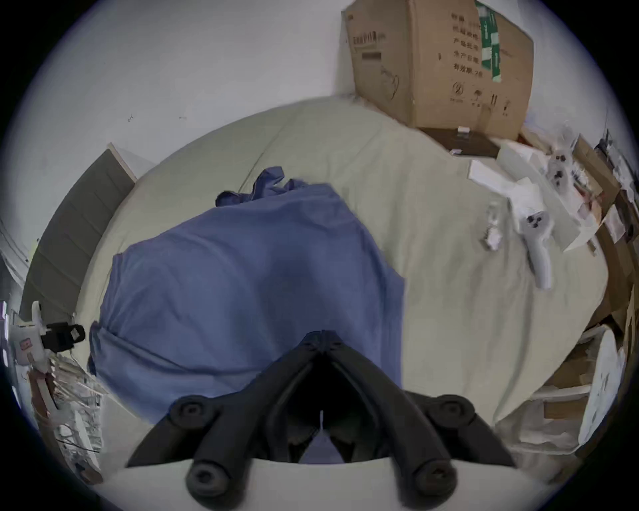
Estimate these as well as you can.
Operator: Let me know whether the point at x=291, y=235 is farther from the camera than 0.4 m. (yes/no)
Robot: No
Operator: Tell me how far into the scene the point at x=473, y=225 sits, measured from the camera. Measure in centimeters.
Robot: 20.9 cm
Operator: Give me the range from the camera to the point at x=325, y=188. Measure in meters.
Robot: 0.268 m
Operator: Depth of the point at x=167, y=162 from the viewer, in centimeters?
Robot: 70.7 cm
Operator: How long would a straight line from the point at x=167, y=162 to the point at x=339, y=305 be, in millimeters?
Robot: 1127 mm
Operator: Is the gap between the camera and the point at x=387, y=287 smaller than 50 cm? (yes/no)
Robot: Yes
